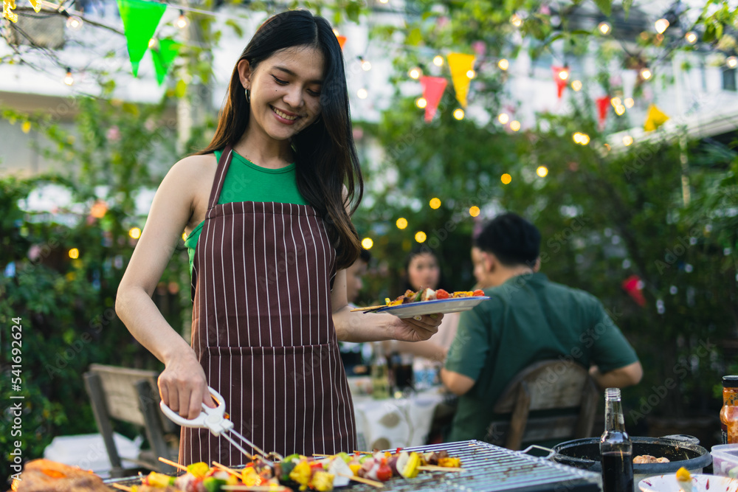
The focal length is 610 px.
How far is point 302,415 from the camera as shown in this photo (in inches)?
65.6

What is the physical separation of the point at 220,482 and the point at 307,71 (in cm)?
111

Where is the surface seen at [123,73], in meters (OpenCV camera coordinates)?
(-2.01, -1.42, 4.97)

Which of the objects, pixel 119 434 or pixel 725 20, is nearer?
pixel 725 20

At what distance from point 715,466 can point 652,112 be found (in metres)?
3.38

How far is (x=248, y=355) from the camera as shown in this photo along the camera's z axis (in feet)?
5.37

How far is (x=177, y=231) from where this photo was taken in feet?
5.47

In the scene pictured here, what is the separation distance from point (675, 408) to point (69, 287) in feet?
17.3

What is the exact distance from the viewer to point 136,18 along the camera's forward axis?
9.18 ft

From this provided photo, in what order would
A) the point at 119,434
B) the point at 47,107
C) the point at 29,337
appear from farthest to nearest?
the point at 47,107
the point at 119,434
the point at 29,337

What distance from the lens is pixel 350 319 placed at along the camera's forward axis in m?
1.90

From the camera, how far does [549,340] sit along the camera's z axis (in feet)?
10.5

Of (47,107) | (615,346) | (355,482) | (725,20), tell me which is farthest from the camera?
(47,107)

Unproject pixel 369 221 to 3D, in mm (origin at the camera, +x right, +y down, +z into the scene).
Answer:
(4, -277, 6883)

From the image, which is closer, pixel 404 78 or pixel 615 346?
pixel 615 346

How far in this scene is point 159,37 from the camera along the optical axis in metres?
3.79

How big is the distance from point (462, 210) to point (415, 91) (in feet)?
6.40

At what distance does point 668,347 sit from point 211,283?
16.5 feet

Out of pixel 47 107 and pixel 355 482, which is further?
pixel 47 107

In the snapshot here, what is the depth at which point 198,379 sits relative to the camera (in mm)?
1314

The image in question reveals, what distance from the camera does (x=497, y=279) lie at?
3.63 metres

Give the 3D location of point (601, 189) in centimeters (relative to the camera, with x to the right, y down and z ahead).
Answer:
(221, -53, 573)

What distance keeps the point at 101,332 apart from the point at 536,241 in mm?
4060
